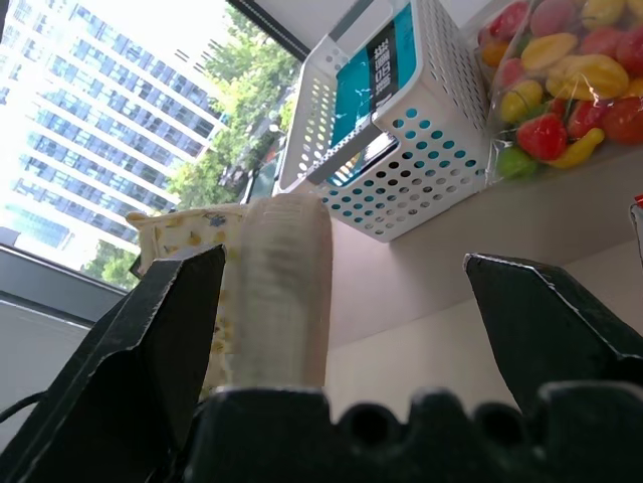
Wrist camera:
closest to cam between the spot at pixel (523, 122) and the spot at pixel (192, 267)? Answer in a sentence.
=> The spot at pixel (192, 267) is nearer.
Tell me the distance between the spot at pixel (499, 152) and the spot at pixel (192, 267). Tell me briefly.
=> About 28.8 centimetres apart.
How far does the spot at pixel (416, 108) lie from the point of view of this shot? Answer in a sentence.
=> It's roughly 27.4 centimetres from the lens.
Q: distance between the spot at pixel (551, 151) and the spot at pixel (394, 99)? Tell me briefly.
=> Close to 11.6 centimetres.
